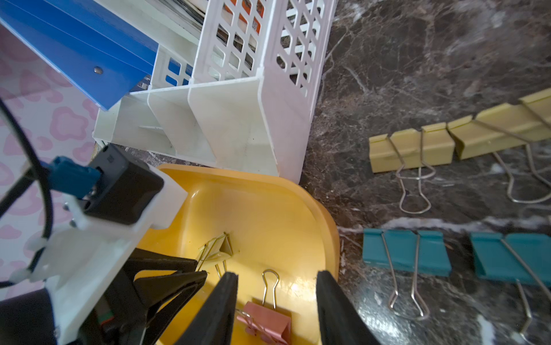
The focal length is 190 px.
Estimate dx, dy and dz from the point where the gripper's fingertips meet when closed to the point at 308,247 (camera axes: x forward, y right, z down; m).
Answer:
(0.090, 0.034, 0.015)

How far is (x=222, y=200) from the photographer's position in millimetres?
252

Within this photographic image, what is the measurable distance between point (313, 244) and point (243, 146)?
0.440 feet

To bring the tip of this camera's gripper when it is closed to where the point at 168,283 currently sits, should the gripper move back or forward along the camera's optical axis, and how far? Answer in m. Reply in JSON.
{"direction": "forward", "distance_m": 0.054}

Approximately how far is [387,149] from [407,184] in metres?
0.032

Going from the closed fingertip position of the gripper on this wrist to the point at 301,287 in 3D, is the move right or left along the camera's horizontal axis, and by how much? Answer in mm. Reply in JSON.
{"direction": "right", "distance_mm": 26}

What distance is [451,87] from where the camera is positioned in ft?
0.481

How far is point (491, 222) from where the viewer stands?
127 mm

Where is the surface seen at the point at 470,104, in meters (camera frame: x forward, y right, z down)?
(0.140, 0.143, -0.046)

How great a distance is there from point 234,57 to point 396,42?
0.159 meters

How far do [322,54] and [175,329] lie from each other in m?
0.308

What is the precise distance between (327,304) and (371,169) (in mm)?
124

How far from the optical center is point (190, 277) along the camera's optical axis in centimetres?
17.0

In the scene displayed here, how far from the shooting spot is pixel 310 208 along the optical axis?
12.4cm

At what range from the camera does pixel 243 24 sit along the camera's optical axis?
0.216 meters

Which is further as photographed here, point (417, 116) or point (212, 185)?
point (212, 185)

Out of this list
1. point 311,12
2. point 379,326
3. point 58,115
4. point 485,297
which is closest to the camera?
point 485,297

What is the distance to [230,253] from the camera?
9.12 inches

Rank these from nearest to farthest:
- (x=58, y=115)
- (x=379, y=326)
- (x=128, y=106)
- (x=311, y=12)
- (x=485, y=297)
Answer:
(x=485, y=297) → (x=379, y=326) → (x=311, y=12) → (x=128, y=106) → (x=58, y=115)

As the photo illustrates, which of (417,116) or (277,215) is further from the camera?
(277,215)

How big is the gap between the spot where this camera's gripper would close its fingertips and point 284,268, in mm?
107

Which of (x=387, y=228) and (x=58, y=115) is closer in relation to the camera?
(x=387, y=228)

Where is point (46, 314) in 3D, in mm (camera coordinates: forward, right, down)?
(95, -112, 65)

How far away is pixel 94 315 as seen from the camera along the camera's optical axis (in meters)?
0.107

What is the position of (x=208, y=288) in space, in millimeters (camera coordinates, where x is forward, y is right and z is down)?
(243, -81, 135)

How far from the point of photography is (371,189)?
0.546 feet

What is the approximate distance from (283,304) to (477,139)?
196 mm
